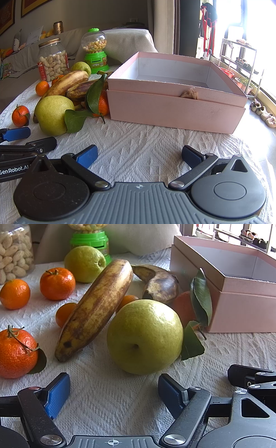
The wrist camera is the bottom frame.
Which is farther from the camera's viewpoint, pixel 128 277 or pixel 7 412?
pixel 128 277

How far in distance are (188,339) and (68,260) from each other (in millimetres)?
223

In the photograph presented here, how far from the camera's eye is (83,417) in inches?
5.38

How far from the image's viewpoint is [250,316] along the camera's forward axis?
0.22 metres

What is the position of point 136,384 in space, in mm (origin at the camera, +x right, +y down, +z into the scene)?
(0, 39, 166)

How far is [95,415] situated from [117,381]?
0.04 meters

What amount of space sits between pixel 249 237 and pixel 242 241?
124mm

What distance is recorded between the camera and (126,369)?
6.21 inches

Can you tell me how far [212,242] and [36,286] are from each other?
322mm

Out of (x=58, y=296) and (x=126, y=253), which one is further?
(x=126, y=253)

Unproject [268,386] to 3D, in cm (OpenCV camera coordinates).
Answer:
(8.7, 3.3, 11.7)

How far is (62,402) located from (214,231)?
10.435ft

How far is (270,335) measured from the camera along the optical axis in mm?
235

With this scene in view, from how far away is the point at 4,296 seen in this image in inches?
8.69

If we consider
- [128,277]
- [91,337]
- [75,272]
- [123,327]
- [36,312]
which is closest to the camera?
[123,327]

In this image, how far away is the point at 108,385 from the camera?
0.16 m

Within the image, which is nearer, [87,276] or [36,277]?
[87,276]

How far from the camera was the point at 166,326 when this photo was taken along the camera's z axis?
0.483 feet

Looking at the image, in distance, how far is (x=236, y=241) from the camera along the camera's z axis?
7.968ft

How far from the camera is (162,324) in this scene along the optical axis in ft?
0.48

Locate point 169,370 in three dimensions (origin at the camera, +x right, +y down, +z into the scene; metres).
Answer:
(0.028, 0.030, 0.180)

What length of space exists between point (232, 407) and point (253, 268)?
1.349 feet

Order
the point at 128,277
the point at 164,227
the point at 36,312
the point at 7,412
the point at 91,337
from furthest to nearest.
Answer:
the point at 164,227, the point at 36,312, the point at 128,277, the point at 91,337, the point at 7,412
